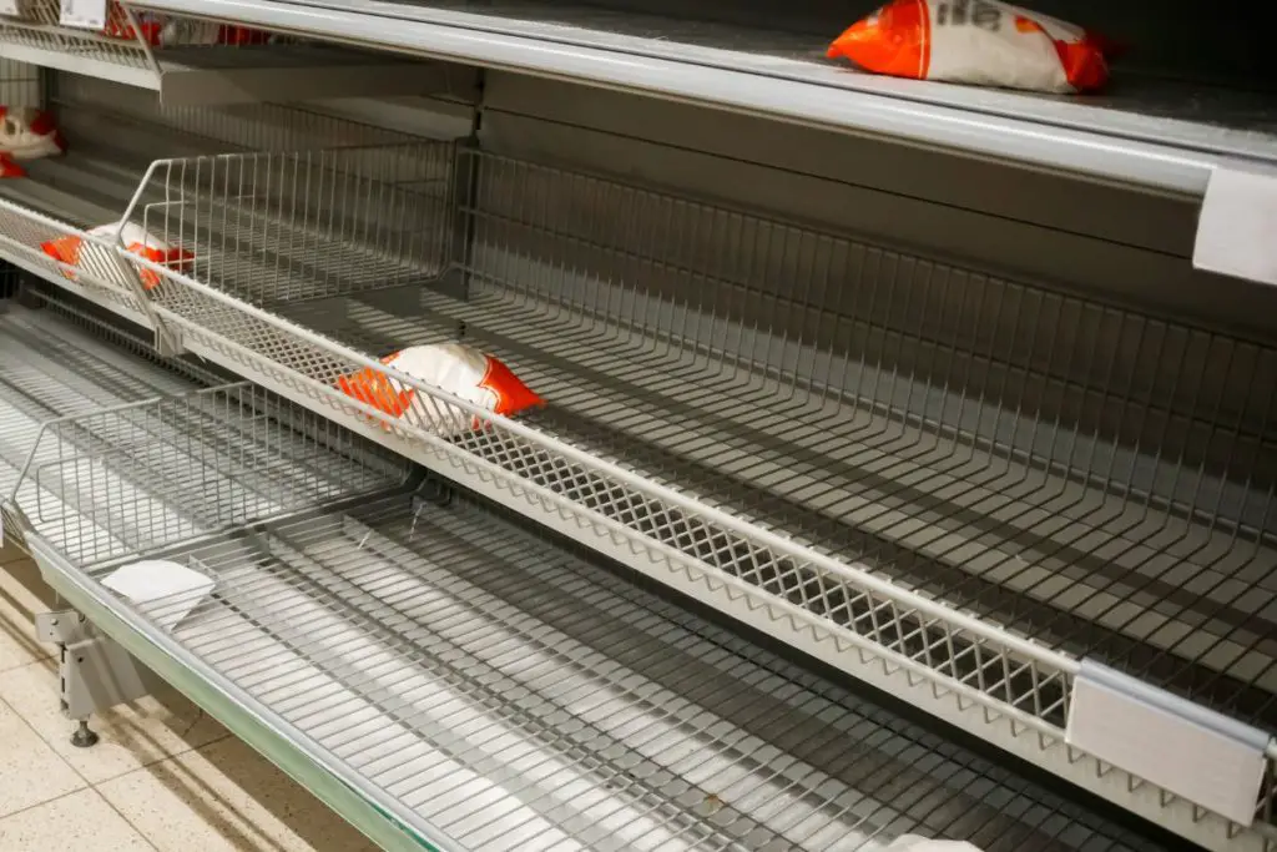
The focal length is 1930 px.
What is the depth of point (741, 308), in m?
2.166
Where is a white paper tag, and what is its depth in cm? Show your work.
Location: (161, 589)
Endpoints: (104, 579), (206, 596)
Apparent span = sqrt((206 - 104)^2 + (596 - 579)^2) = 103 px
True span ≈ 11.8 cm
Distance from the camera = focal length * true span / apparent span = 1930 * 11.8 / 103 = 221.1 cm
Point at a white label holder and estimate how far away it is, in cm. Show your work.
Location: (1167, 742)
Endpoints: (1073, 694), (1262, 786)
Apparent span = sqrt((1262 - 1073)^2 + (786 - 694)^2) = 210 px
True span ≈ 15.5 cm
Distance from the camera = focal length * true span / apparent span = 1930 * 15.5 / 210 = 142.5 cm
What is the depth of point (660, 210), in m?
2.240
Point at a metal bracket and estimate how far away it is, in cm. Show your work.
Location: (99, 676)
Endpoints: (60, 680), (154, 676)
Apparent span = sqrt((154 - 60)^2 + (680 - 676)^2) = 94 px
True span ≈ 11.6 cm
Distance from the camera = focal length * true span / apparent span = 1930 * 11.6 / 94 = 238.2 cm
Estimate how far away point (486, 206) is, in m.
2.446
